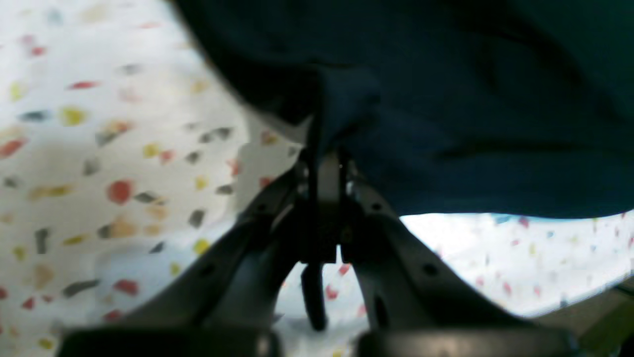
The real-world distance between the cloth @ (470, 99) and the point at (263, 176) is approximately 15.8 cm.
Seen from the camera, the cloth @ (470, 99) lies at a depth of 19.4 cm.
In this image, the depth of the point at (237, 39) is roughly 15.9 cm.
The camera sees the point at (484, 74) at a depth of 19.3 cm.
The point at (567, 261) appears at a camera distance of 25.7 cm.
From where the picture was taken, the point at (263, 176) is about 18.6 cm away.
